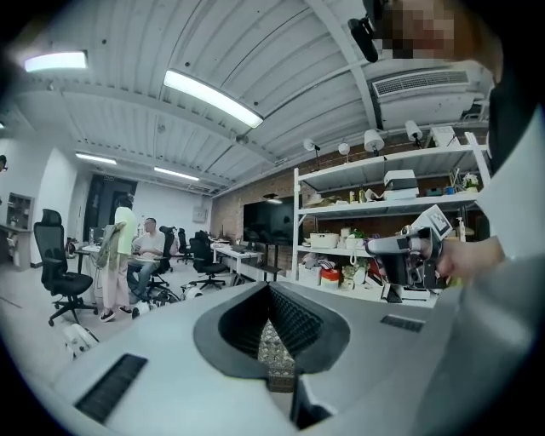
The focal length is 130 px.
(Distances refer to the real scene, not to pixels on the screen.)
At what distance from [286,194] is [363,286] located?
199.6 centimetres

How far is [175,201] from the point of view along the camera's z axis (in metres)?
3.899

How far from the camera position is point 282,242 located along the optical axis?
1.850 metres

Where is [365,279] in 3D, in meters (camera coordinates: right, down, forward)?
(0.815, 0.524, 0.889)

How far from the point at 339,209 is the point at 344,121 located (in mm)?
1610

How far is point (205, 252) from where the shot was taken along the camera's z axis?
249.8cm

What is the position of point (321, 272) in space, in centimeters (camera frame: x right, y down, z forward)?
(54.8, 57.5, 126.5)

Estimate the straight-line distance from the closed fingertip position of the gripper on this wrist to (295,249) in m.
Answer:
1.407

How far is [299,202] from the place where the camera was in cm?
160.9

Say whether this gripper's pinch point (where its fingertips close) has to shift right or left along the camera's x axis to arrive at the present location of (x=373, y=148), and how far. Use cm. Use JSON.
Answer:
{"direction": "right", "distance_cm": 107.2}

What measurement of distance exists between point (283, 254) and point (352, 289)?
1.441 m

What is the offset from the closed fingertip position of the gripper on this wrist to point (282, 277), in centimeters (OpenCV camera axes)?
(22.1, 106.5, 220.4)

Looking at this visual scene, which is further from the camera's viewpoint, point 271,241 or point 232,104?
point 271,241

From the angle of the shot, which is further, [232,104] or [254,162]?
[254,162]

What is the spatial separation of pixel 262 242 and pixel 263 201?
0.687 metres

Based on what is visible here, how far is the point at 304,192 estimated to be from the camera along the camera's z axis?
2215 mm

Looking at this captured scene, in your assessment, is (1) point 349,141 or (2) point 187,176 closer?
(1) point 349,141

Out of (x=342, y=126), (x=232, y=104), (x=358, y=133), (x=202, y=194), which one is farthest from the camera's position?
(x=202, y=194)

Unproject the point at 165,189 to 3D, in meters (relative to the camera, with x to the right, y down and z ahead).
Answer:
(-3.588, -1.001, 3.644)

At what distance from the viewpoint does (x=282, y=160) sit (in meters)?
2.517

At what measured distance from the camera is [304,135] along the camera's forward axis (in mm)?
2074

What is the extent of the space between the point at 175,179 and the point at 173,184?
14.25 inches

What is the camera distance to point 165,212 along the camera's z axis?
11.980ft

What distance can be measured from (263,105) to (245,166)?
1949mm

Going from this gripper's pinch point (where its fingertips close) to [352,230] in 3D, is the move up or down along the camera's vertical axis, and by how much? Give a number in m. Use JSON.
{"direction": "down", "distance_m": 0.110}

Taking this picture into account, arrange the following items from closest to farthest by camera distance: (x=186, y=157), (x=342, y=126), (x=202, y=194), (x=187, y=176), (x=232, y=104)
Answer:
(x=232, y=104)
(x=342, y=126)
(x=186, y=157)
(x=187, y=176)
(x=202, y=194)

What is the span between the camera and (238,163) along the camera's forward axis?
313.4 centimetres
